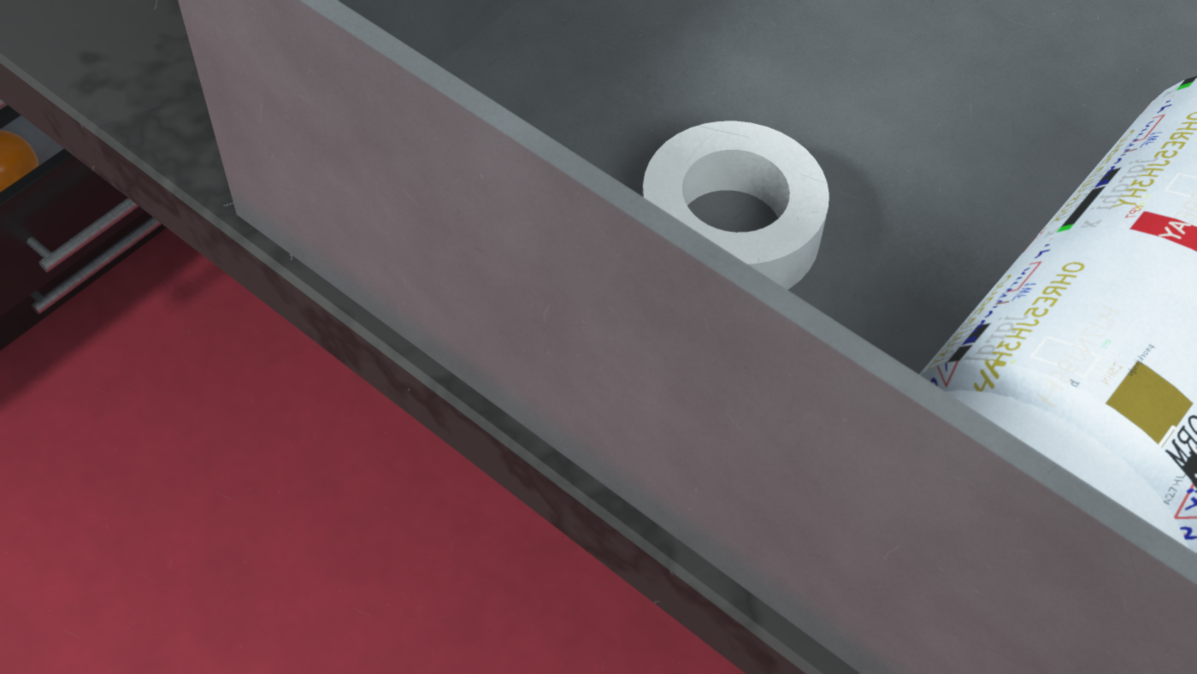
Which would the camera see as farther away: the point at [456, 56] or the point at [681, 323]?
The point at [456, 56]
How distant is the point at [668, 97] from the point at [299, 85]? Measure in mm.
152 mm
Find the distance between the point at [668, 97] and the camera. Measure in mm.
501 mm
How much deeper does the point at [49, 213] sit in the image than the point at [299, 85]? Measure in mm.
900 mm
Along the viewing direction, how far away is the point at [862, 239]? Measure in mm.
469 mm
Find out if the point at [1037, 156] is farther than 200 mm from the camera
Yes
